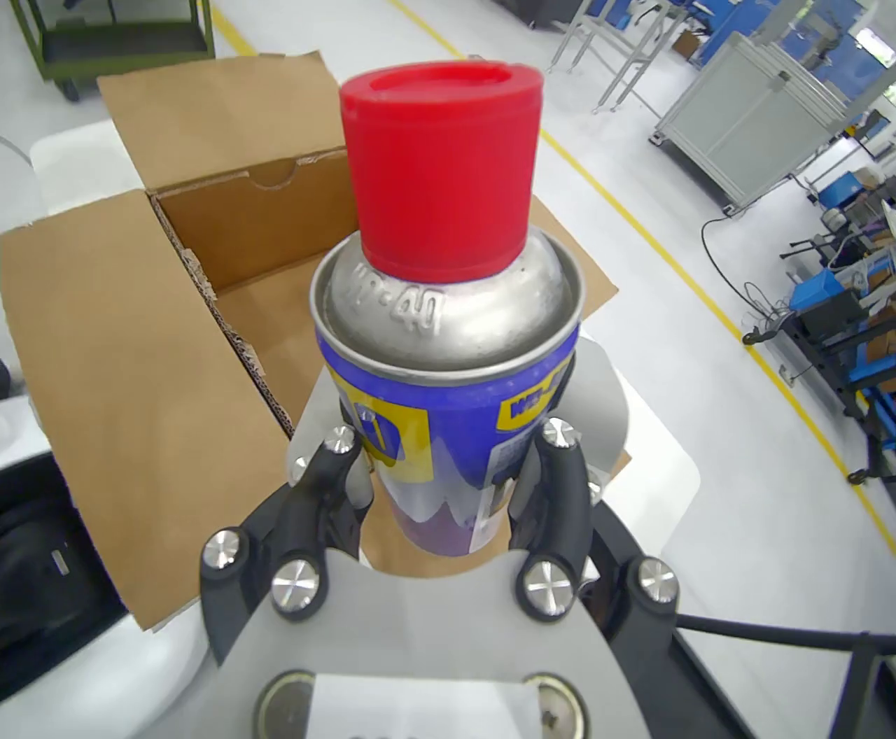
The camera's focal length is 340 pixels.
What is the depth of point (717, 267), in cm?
212.0
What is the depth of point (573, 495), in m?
0.071
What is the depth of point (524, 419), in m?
0.079
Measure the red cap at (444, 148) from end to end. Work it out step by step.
Physical size ≈ 4.1 cm
Edges: (439, 62), (452, 282)
Size in pixels = sqrt((452 - 439)^2 + (282 - 62)^2) = 220 px
